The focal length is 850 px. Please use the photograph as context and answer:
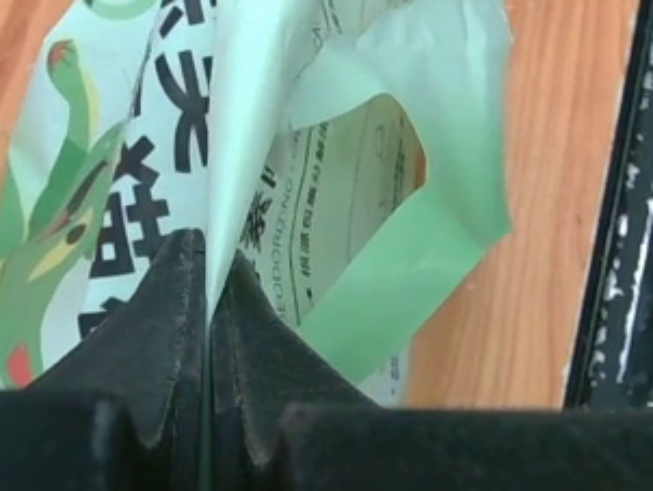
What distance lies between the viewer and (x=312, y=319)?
16.3 cm

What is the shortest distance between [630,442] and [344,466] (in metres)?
0.012

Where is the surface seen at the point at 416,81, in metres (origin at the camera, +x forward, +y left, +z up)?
(0.189, -0.020, 0.037)

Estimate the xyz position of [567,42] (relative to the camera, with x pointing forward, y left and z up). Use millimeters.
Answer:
(343, -95, 81)

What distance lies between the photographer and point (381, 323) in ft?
0.555

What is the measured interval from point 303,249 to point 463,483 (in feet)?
0.432

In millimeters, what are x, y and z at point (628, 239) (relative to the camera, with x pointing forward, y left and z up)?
(324, -108, 3)

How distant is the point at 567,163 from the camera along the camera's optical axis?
0.333 metres

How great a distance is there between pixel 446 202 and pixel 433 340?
0.153m

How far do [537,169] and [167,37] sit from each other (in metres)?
0.208

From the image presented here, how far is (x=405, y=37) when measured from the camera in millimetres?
191

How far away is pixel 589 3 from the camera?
1.131 feet

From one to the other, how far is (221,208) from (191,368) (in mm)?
38

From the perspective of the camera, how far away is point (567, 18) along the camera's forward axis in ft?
1.130

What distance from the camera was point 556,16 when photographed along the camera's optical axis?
34.5 cm

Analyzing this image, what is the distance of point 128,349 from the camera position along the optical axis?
0.093 m

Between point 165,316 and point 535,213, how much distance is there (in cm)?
24.7

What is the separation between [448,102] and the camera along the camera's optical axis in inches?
7.71
